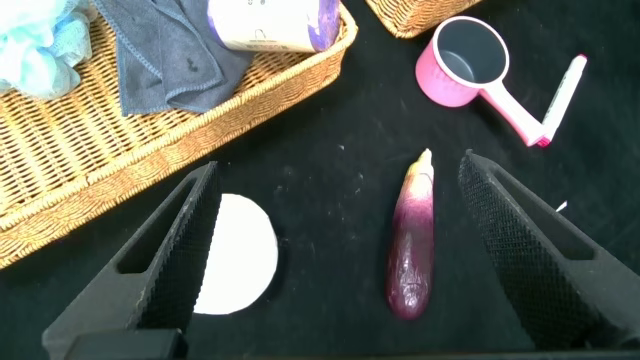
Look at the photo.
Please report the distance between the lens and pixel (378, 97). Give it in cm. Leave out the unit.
36.6
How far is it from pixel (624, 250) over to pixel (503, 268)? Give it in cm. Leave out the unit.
40.1
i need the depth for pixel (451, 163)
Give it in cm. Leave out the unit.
35.6
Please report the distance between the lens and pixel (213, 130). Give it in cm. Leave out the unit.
28.5
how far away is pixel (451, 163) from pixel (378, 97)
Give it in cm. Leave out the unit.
10.9
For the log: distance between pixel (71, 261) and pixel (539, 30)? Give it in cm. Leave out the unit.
60.4
